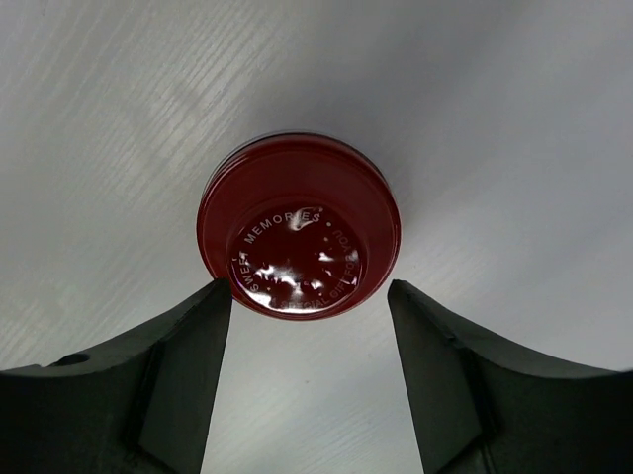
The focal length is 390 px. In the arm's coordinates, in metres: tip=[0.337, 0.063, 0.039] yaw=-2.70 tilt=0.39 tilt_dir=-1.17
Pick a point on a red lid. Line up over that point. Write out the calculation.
Red lid: at (297, 237)
Going straight down, the gripper lands at: (313, 287)
Gap right in the image ≈ -0.005 m
Gap up in the image ≈ 0.021 m
Image right, in the arm's axes = (cos(yaw), sin(yaw)) = (cos(-2.70), sin(-2.70)) = (-0.904, -0.427)
Image up, in the arm's axes = (-sin(yaw), cos(yaw)) = (0.427, -0.904)
Move = gap right × image right + gap up × image up = -0.005 × (-0.904, -0.427) + 0.021 × (0.427, -0.904) = (0.013, -0.017) m
New position = tip + move = (0.337, 0.063) + (0.013, -0.017) = (0.350, 0.046) m
Length of the move = √(0.013² + (-0.017)²) = 0.021 m
Lined up to begin with (within 0.02 m)? 0.021 ≥ 0.02, so no
